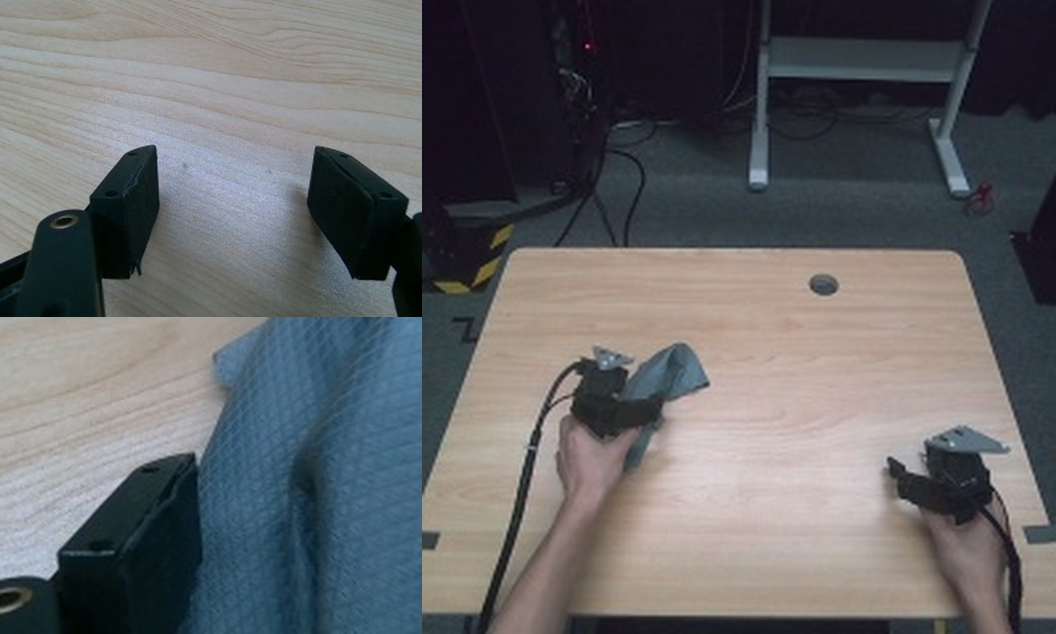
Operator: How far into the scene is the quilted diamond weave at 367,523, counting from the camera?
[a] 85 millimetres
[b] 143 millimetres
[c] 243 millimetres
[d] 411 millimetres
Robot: a
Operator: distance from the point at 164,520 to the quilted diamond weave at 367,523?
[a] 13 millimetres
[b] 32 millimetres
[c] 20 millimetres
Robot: b
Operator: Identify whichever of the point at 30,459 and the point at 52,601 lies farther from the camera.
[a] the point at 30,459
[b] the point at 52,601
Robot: a
